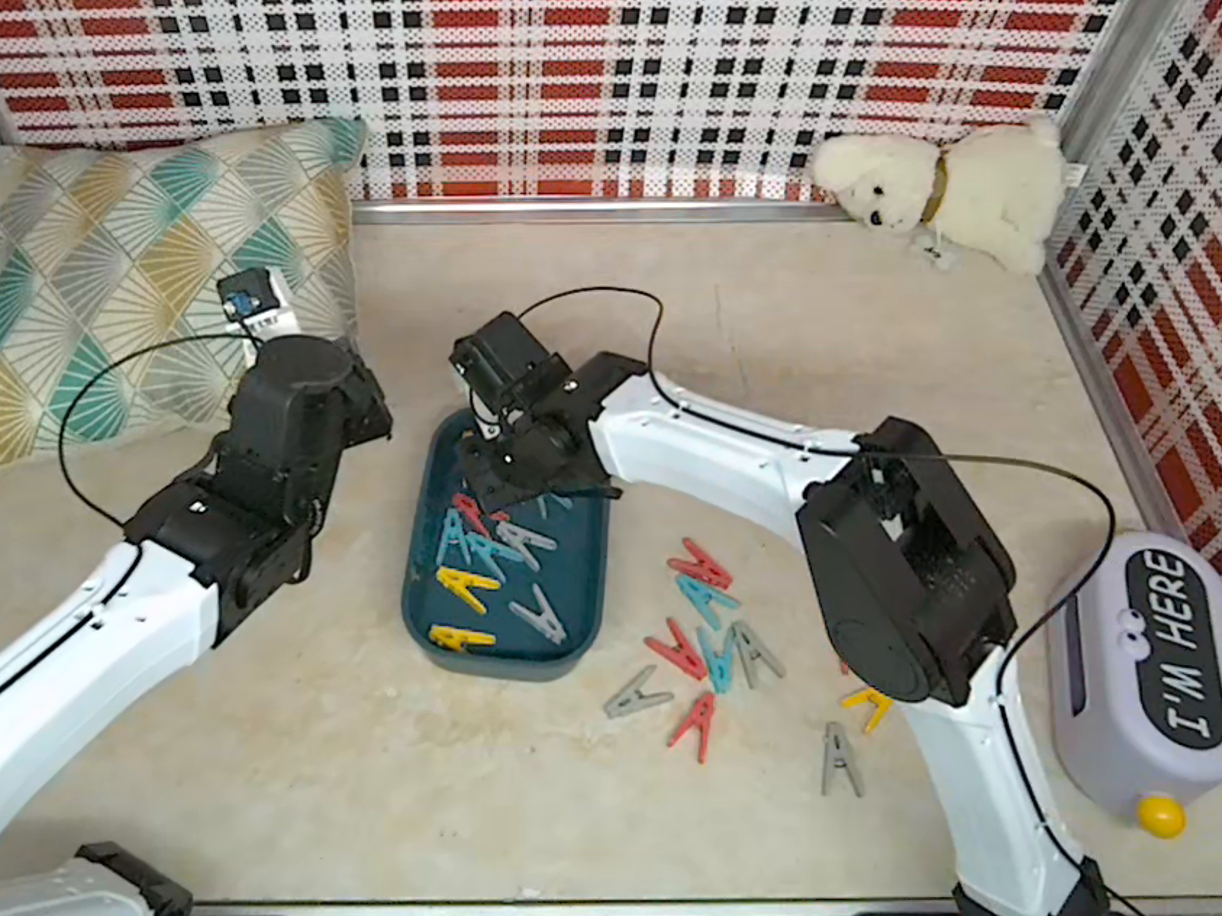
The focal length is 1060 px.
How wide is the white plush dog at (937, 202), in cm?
14.3
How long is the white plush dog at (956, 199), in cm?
22.8
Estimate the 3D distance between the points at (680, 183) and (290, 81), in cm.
47.1
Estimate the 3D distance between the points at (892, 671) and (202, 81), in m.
0.91
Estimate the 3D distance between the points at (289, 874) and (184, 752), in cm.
12.9
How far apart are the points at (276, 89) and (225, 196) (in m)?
0.20
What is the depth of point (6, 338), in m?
0.94
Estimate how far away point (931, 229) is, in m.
1.19
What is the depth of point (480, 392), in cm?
81.1
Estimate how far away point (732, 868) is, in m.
0.81
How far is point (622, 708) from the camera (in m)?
0.87
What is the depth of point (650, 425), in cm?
67.1
